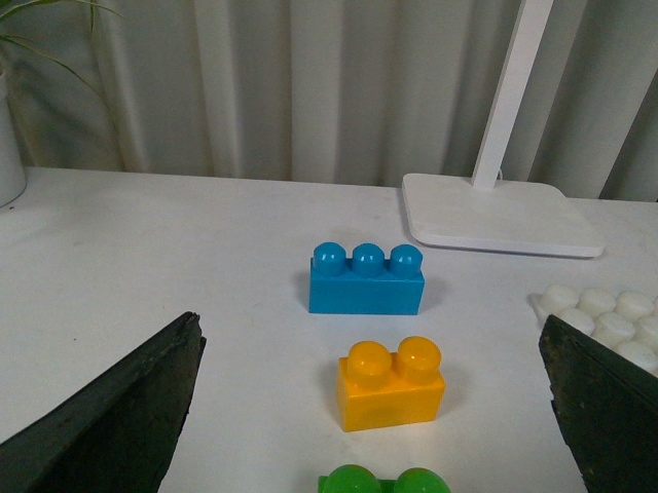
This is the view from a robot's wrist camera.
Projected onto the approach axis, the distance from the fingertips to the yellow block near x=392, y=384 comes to 10 centimeters.
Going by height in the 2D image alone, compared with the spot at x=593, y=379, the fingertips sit higher.
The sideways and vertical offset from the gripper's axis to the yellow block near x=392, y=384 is 3 centimeters right and 13 centimeters down.
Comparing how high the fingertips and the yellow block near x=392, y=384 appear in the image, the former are higher.
